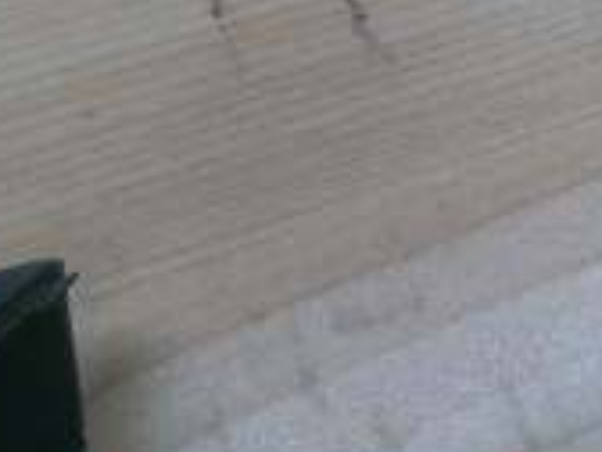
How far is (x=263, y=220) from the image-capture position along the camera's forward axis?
0.368ft

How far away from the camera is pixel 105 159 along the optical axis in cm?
11.9

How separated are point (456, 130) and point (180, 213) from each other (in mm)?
43

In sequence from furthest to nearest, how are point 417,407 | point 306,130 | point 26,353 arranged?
point 306,130 → point 417,407 → point 26,353

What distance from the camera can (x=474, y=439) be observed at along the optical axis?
0.095 m

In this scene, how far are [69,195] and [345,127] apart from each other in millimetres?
42

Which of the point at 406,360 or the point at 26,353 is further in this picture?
the point at 406,360

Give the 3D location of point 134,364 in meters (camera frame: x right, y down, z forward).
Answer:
(-0.022, 0.018, 0.104)

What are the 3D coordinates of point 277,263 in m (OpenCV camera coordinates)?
(-0.003, 0.005, 0.109)

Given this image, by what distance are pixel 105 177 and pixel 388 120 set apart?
0.043 m

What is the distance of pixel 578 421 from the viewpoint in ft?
0.311

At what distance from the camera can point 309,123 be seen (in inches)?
4.68

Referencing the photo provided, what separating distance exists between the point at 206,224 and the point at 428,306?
0.034 m

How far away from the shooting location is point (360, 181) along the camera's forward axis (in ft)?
0.372

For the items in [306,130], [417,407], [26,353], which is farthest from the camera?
[306,130]

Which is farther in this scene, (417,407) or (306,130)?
(306,130)

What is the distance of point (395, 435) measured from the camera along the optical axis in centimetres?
9.6

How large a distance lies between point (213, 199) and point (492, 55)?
49 millimetres

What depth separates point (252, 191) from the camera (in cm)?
11.5

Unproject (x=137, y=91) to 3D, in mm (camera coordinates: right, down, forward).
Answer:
(-25, -21, 125)

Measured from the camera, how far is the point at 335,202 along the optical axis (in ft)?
0.369

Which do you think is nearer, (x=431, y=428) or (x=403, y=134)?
(x=431, y=428)

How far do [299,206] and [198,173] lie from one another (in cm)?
1.6
